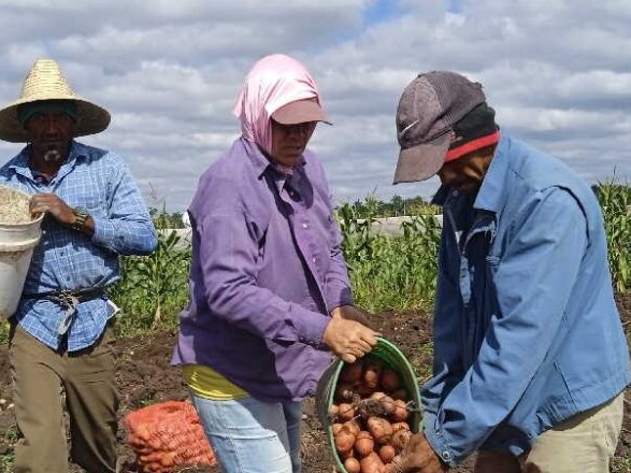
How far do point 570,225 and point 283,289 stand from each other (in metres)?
0.99

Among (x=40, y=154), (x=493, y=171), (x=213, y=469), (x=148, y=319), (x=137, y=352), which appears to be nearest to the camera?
(x=493, y=171)

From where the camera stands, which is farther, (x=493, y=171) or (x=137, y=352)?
(x=137, y=352)

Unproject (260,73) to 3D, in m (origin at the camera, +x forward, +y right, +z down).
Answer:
(3.10, -0.17, -0.49)

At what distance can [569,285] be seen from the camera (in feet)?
8.19

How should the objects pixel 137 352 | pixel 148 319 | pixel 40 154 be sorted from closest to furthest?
pixel 40 154 < pixel 137 352 < pixel 148 319

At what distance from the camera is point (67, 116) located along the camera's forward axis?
181 inches

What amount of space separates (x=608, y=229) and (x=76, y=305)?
857 centimetres

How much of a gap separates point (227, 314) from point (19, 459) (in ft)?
5.83

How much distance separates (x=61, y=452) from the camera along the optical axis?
4.30 metres

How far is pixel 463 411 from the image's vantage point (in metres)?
2.53

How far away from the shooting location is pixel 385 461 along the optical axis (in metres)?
2.91

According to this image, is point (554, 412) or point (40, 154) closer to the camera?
point (554, 412)

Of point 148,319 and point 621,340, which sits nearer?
point 621,340

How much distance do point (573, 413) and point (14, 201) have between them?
8.68 ft

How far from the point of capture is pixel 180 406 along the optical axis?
5.66 m

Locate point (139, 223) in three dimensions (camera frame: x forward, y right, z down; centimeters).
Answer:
(458, -79, -6)

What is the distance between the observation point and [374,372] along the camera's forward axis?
3.03m

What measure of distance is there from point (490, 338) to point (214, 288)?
2.66 feet

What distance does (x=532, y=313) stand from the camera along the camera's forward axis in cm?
248

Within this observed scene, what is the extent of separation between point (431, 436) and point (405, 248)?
927cm

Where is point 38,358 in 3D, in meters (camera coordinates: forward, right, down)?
(4.37, -1.18, 0.52)

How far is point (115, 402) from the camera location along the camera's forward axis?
472 cm
